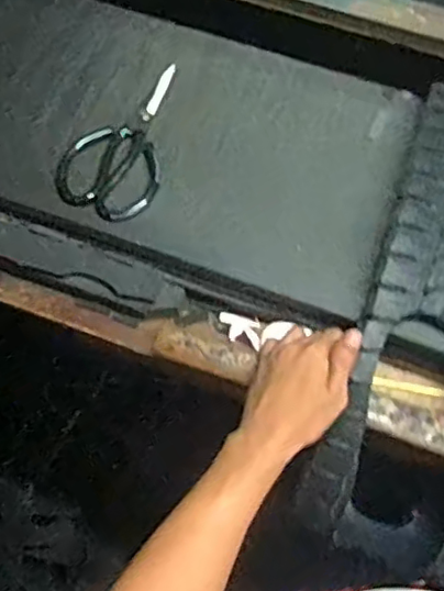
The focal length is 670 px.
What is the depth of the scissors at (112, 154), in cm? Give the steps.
Edges: (54, 176), (173, 80)
Actual size across the view: about 16.5 cm
Size in the image = sqrt((173 - 54)^2 + (176 - 80)^2) = 153 px
Distance = focal length * actual size / size in the image = 670 * 16.5 / 153 = 72.3 cm
